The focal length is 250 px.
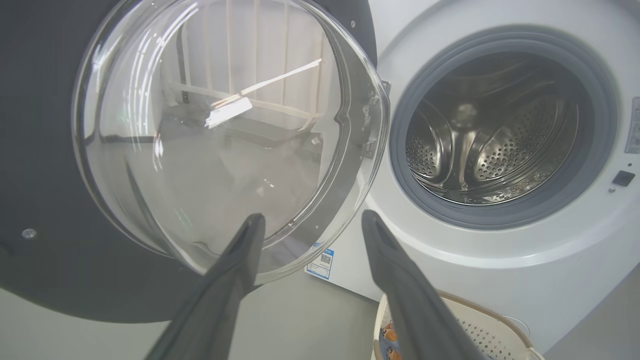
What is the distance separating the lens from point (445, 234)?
0.505 metres

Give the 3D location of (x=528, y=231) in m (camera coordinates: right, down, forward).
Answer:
(0.384, 0.073, 0.444)

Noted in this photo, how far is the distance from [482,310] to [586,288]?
0.608ft

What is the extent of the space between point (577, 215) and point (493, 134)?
1.156ft

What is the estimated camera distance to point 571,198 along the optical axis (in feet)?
1.300

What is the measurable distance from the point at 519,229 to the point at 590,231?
0.103 metres

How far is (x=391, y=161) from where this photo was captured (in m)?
0.486

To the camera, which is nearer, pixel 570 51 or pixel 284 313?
pixel 570 51

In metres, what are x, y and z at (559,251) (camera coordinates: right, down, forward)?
(0.428, 0.106, 0.425)

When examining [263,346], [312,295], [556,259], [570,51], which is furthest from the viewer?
[312,295]

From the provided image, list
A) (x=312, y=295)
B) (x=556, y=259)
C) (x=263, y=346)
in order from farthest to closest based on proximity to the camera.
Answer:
(x=312, y=295), (x=263, y=346), (x=556, y=259)

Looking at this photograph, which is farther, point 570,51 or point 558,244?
point 558,244

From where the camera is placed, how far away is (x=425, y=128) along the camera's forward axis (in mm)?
750

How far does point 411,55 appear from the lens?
399 millimetres

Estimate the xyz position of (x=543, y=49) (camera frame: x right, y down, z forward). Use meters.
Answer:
(0.320, -0.207, 0.336)

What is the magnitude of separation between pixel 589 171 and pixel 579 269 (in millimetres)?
182

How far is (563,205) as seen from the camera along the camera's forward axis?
406mm

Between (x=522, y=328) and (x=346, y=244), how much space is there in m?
0.415

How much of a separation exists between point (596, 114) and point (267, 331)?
2.336 ft

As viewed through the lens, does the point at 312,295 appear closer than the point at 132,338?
No

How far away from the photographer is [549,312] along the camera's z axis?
1.548 ft

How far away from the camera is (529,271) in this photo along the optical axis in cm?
45.2

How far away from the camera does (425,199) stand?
1.612ft
